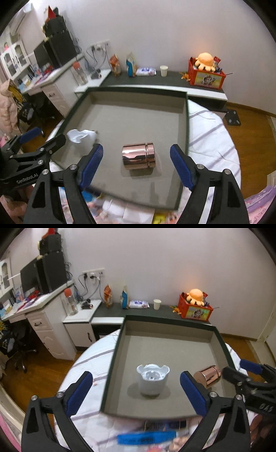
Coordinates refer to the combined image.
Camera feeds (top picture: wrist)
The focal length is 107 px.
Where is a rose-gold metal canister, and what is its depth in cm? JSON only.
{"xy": [138, 157], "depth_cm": 15.9}
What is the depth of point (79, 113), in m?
0.277
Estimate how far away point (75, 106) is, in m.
0.261
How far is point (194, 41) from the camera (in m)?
0.663
